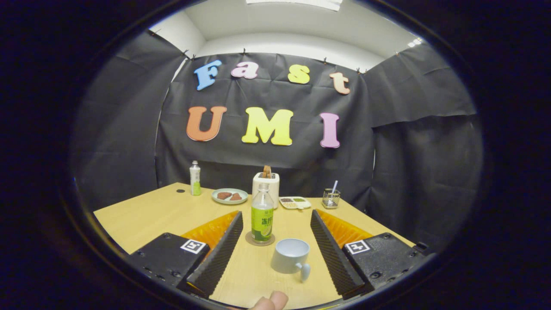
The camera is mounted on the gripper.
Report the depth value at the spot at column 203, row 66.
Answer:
33 in
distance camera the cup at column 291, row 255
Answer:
8 in
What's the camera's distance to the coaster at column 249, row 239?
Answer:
14 in
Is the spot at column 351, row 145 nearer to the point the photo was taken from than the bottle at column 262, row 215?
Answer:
No
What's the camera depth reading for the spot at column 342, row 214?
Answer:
23 in
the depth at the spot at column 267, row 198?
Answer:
14 in
